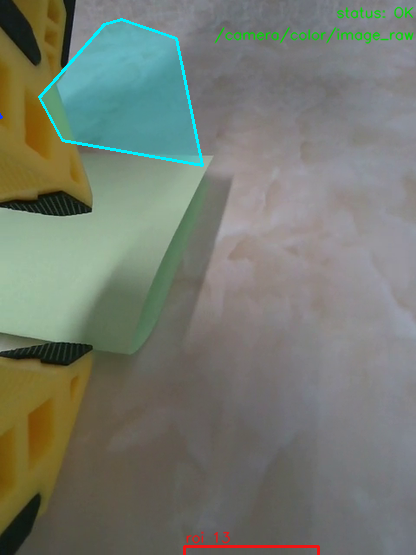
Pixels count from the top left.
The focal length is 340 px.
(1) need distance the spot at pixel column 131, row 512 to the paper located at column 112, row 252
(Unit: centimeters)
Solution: 8.4 centimetres
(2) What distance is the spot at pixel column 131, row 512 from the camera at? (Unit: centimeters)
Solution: 7.6 centimetres
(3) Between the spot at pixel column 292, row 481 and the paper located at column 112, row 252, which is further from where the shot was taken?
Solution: The paper located at column 112, row 252
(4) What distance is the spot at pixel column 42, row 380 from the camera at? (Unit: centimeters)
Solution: 6.5 centimetres
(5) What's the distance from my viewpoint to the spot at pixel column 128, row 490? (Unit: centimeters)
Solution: 7.9 centimetres
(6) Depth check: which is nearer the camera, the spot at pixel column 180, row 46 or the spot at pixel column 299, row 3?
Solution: The spot at pixel column 180, row 46
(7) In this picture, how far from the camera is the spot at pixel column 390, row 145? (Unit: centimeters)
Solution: 16.1 centimetres
